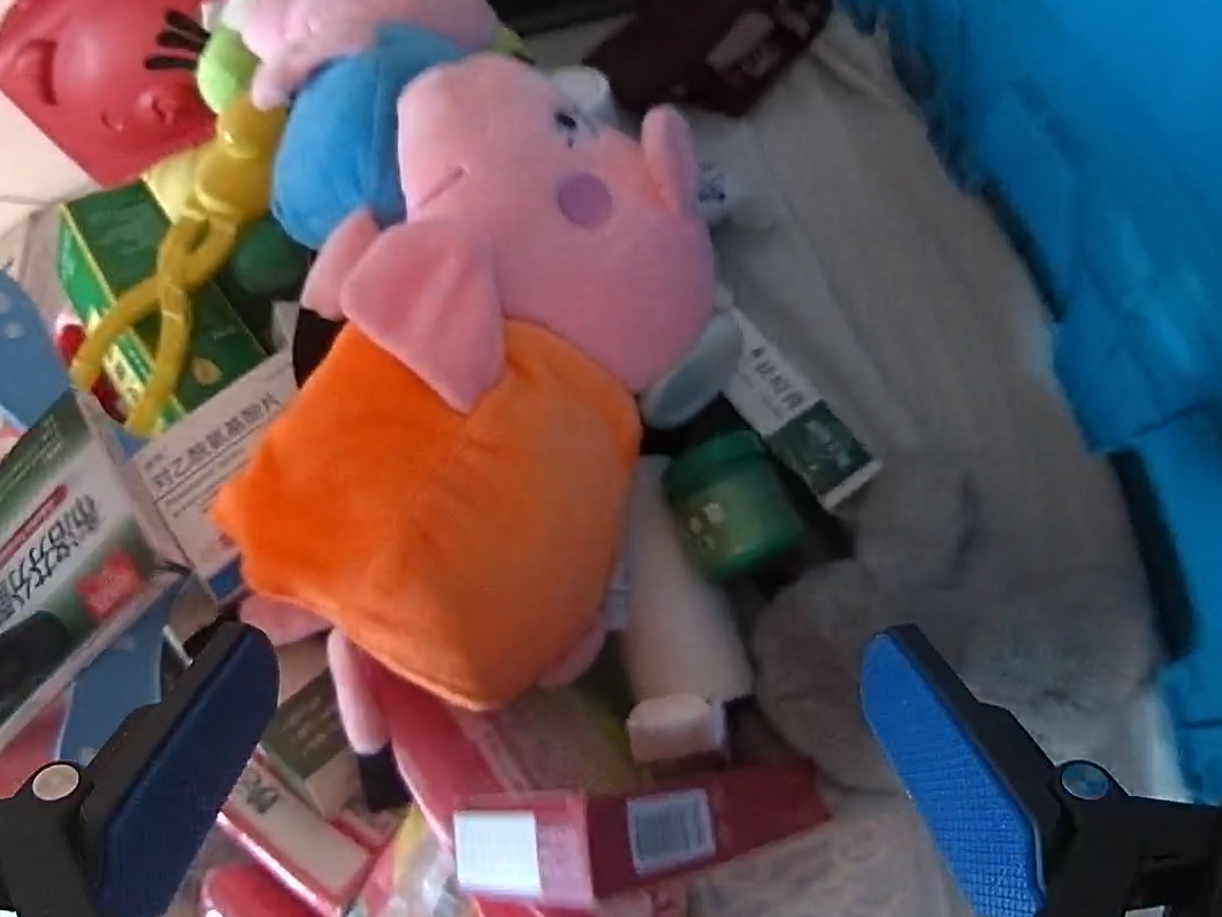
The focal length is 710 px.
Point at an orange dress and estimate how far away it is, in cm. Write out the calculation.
Pixel: (460, 519)
Edges: (355, 645), (543, 328)
Apparent size = sqrt((543 - 355)^2 + (645 - 328)^2) = 369 px
Real size: about 9.6 cm
Distance from the camera = focal length * real size / apparent size = 710 * 9.6 / 369 = 18.5 cm
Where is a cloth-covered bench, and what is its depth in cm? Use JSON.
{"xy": [929, 328], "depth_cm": 29.3}
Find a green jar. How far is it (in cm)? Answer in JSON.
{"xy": [730, 499], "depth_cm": 23.1}
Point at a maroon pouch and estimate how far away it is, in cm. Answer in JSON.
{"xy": [723, 27], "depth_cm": 35.9}
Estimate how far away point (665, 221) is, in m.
0.204
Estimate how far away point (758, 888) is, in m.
0.218
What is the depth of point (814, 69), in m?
0.388
